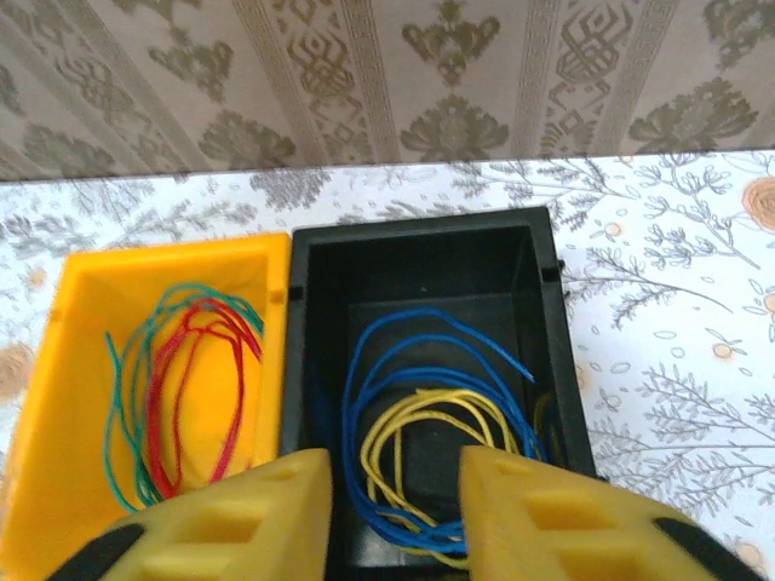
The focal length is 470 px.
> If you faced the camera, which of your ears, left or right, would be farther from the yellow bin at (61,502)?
left
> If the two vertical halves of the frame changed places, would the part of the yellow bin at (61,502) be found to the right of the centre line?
yes
